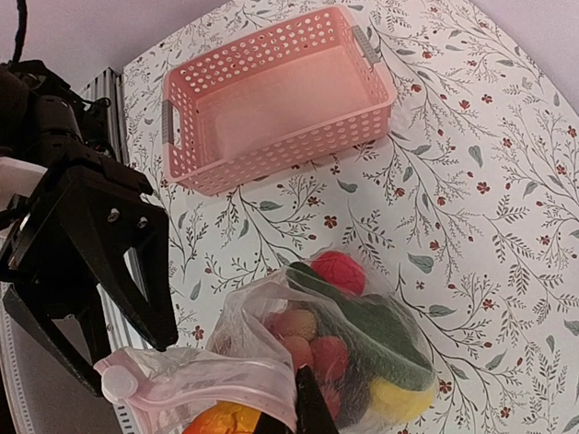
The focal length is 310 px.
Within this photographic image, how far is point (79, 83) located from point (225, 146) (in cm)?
54.5

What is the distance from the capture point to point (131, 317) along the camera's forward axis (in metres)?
0.115

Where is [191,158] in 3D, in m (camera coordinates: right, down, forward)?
(-0.142, -0.085, 0.432)

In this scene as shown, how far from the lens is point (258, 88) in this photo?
1.546 ft

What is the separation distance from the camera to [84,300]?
15.6 centimetres

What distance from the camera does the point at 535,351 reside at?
0.876ft

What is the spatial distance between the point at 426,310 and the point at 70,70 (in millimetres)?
892

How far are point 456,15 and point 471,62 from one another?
12.2 centimetres

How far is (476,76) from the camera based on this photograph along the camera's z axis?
381 mm

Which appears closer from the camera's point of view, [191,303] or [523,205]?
[523,205]

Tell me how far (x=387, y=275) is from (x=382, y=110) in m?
0.187

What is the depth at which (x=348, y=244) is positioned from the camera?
1.209 feet

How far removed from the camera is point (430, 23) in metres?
0.429

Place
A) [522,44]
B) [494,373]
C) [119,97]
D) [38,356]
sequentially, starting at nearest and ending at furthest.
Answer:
[494,373], [522,44], [38,356], [119,97]

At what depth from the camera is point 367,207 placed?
0.374 metres

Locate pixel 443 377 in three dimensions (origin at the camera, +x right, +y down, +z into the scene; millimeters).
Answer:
(174, 181, 294)

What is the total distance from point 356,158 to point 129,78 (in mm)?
544

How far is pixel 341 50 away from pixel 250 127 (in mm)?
194

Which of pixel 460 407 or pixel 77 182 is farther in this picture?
pixel 460 407

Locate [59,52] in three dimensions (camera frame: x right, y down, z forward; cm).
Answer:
(-54.9, -39.2, 53.5)

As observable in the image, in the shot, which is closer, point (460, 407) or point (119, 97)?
point (460, 407)

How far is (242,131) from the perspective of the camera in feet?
1.494

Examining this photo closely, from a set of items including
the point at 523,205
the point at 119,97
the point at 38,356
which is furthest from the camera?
the point at 119,97
